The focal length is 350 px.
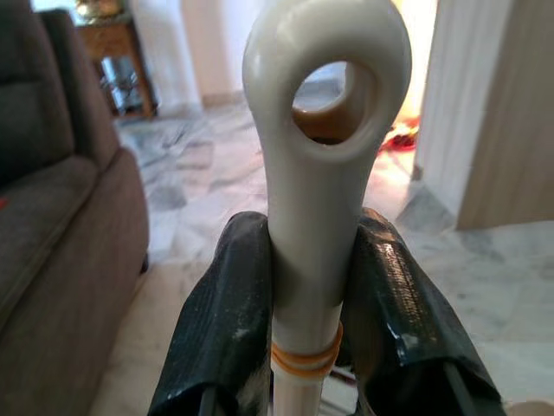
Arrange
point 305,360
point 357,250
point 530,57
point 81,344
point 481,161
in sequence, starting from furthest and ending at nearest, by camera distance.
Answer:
point 481,161, point 530,57, point 81,344, point 305,360, point 357,250

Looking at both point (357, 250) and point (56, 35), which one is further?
point (56, 35)

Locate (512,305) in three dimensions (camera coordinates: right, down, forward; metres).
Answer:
(0.692, 0.300, 1.049)

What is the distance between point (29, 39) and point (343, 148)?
1.003m

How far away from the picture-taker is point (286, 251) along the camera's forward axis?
0.253 feet

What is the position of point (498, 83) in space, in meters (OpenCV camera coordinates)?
(0.637, -0.355, 1.030)

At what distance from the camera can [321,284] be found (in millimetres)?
82

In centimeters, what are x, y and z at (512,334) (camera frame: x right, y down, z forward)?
(63.9, 35.4, 96.5)

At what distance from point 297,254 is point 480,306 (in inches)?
46.66

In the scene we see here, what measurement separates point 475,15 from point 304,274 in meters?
1.332

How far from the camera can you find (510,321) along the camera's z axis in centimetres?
100.0

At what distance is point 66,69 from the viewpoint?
2.890 ft

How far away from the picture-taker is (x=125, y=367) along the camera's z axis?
3.197 ft

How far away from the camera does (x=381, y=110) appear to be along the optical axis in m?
0.063

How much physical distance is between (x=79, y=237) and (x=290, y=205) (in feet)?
2.823

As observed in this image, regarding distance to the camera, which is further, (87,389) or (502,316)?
(502,316)

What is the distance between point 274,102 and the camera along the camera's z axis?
60mm

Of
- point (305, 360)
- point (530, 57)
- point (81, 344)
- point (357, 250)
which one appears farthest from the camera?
point (530, 57)

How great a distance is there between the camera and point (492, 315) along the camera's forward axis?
1.027 m

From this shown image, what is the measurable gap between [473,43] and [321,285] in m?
1.318

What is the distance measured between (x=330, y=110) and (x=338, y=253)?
3.0cm

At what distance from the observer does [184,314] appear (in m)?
0.063

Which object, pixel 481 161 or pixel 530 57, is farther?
pixel 481 161
